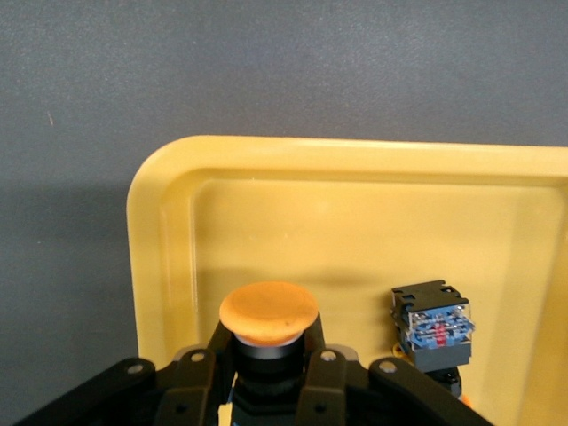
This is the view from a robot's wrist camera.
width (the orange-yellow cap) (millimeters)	39
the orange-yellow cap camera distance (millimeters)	132
